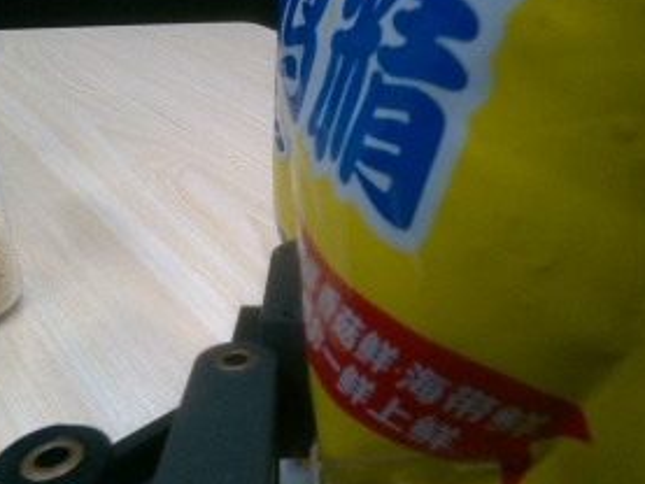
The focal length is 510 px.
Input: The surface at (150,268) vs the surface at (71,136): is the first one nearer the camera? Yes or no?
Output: yes
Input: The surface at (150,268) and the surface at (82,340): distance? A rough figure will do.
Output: 5cm
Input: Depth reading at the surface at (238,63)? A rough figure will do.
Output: 54cm
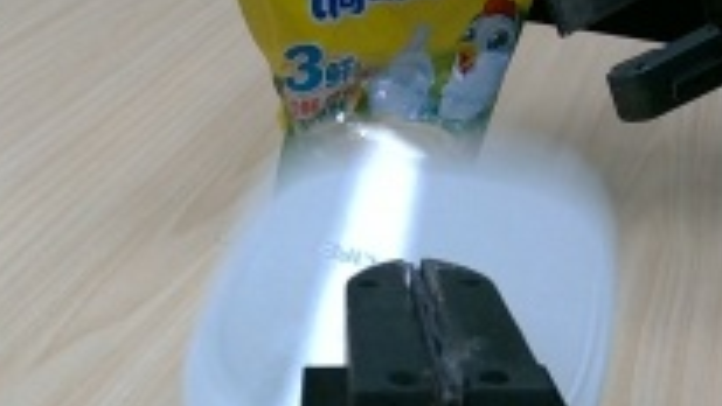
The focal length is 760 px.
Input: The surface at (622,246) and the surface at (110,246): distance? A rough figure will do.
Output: 23cm
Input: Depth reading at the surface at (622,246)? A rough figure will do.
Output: 33cm
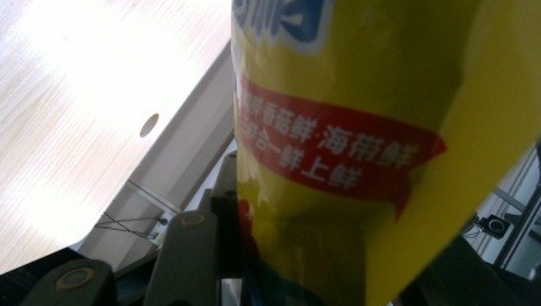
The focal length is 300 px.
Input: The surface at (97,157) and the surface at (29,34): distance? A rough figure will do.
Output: 22cm
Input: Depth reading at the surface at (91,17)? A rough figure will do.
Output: 23cm
